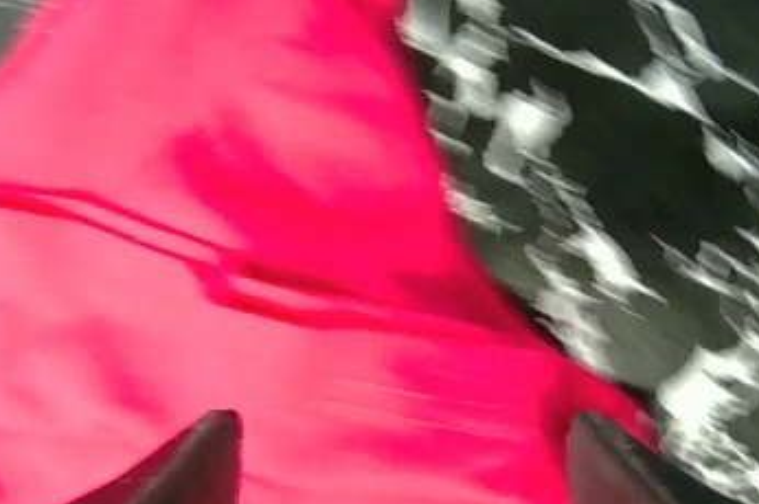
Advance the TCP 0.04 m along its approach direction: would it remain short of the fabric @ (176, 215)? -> yes
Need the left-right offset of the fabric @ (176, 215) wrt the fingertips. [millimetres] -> 65 mm left to line up with the fabric @ (176, 215).
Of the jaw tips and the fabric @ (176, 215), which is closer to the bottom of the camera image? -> The jaw tips are nearer the bottom of the camera image than the fabric @ (176, 215).
